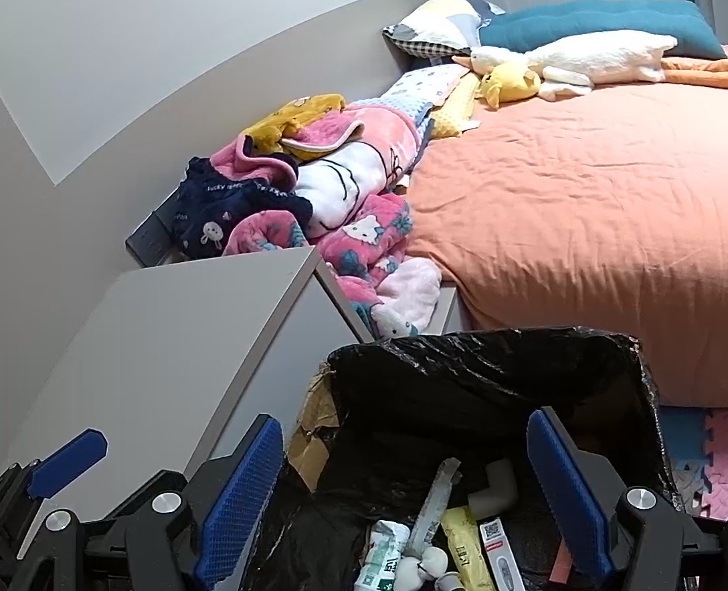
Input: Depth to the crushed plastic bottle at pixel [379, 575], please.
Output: 15.0 in, roughly.
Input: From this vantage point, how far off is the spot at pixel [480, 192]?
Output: The camera is 34.6 in from the spot at pixel [480, 192].
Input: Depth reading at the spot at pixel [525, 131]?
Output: Estimated at 39.6 in.
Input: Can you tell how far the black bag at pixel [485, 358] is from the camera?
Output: Depth: 14.4 in.
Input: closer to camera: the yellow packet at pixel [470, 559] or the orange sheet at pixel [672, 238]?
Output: Closer: the yellow packet
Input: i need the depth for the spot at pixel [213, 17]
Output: I'd estimate 31.9 in.
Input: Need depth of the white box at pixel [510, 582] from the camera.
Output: Its depth is about 13.0 in.
